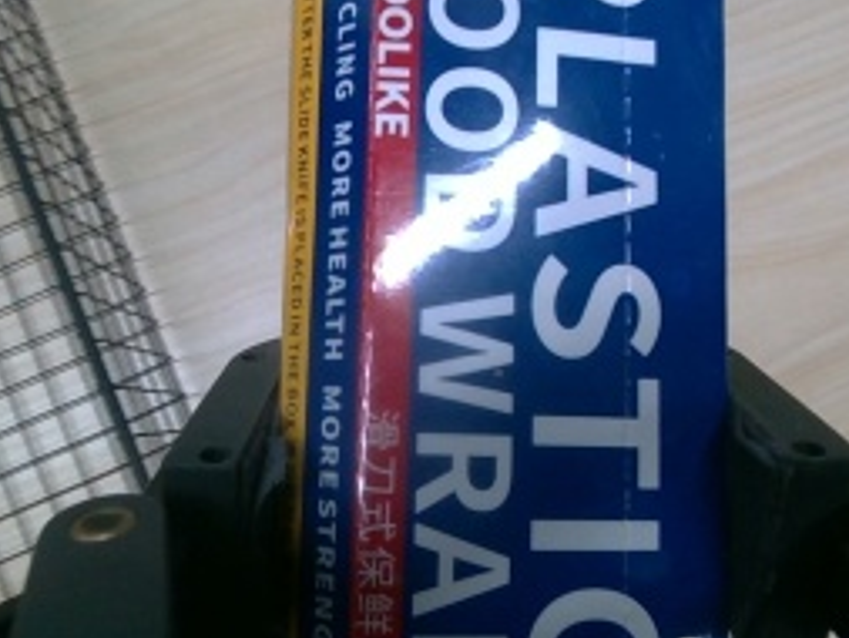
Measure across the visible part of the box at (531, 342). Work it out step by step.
Actual size ≈ 5.0 cm
Edges: (283, 342), (723, 342)
Size in pixels = 723 - 283 = 440 px
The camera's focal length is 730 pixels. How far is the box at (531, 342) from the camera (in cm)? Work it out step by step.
Distance from the camera = focal length · actual size / size in pixels = 730 · 5.0 / 440 = 8.3 cm
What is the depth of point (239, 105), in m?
0.26
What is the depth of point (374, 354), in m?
0.08
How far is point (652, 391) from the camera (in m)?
0.08
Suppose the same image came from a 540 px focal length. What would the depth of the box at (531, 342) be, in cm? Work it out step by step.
Distance from the camera = focal length · actual size / size in pixels = 540 · 5.0 / 440 = 6.1 cm
